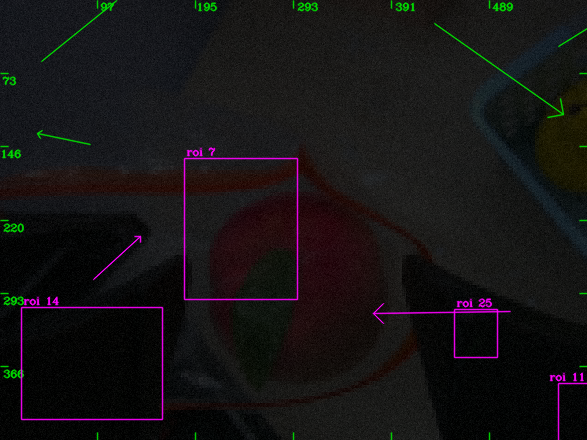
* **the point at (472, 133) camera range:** 28.9 cm
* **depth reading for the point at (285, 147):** 38.7 cm
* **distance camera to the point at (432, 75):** 31.5 cm
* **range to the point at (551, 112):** 21.9 cm
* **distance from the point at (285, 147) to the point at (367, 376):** 23.8 cm
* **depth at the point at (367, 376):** 30.1 cm
